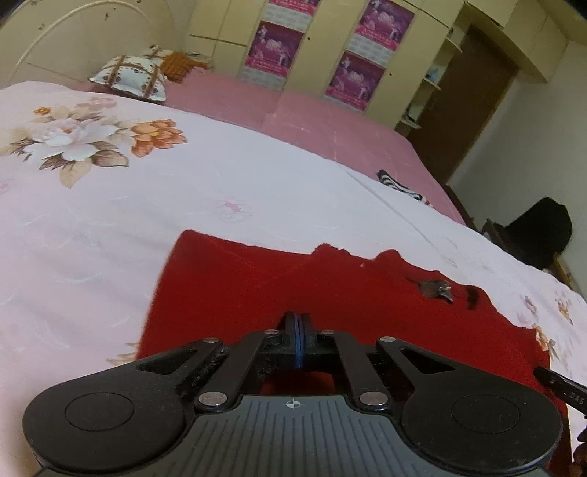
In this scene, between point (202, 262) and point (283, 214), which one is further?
point (283, 214)

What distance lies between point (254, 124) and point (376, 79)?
1.631 m

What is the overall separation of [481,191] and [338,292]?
337.5cm

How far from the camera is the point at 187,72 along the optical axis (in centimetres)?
138.6

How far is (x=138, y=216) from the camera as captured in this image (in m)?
0.184

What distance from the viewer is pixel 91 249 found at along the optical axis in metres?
0.149

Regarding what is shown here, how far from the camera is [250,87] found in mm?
1565

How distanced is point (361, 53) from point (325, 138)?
4.935 ft

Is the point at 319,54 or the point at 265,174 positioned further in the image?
the point at 319,54

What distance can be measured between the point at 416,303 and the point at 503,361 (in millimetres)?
115

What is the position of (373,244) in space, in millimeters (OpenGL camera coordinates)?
(79, 9, -268)

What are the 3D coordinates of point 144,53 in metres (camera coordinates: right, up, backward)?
(-0.961, 1.283, -1.205)

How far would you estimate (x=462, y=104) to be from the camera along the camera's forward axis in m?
2.384

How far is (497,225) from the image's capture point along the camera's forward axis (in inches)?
75.94

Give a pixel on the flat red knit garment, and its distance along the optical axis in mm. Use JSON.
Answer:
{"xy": [330, 293], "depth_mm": 178}

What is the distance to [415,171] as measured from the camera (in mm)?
1291

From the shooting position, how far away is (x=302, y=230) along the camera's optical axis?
0.794 ft

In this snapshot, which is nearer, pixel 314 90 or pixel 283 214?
pixel 283 214
